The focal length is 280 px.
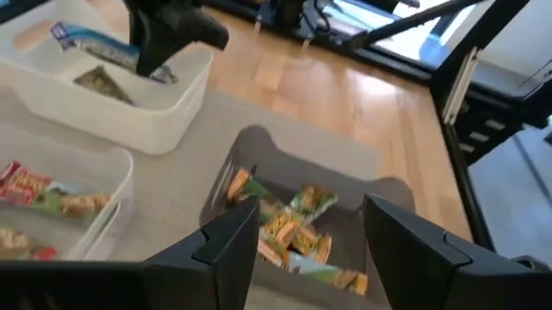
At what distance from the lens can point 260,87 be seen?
1.540 ft

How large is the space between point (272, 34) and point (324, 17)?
143mm

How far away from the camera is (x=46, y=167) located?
0.957 feet

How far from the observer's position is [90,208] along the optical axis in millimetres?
254

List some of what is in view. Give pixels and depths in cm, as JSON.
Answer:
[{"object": "green-yellow bars", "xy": [293, 228], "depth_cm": 28.5}]

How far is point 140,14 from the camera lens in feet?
0.92

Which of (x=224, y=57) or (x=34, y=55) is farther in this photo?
(x=224, y=57)

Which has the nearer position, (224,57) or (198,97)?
(198,97)

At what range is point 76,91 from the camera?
265 mm

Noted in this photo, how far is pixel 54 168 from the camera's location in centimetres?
29.4

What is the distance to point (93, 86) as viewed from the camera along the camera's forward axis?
1.149 feet

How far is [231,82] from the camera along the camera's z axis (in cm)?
45.8

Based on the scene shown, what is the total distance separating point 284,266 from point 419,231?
0.710 ft

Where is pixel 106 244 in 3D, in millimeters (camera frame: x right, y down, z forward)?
(-158, 80, 255)

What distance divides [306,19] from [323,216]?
44.3 centimetres

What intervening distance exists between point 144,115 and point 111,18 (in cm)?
32.1

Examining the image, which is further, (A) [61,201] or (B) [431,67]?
(B) [431,67]

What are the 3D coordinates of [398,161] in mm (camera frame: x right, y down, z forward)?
(195, 5, 454)
